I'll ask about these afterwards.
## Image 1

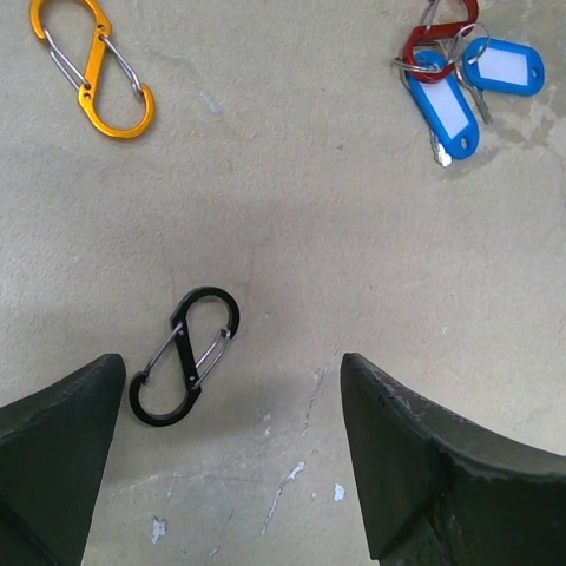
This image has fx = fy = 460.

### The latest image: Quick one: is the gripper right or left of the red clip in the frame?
left

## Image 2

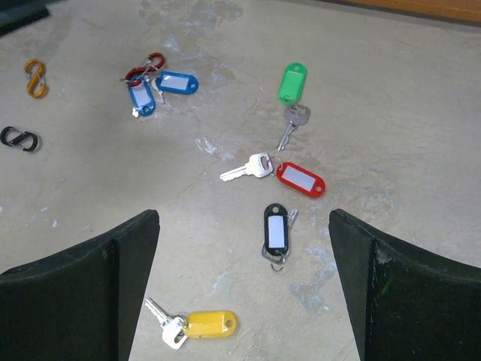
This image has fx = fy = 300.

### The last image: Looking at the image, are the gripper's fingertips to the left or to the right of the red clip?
right

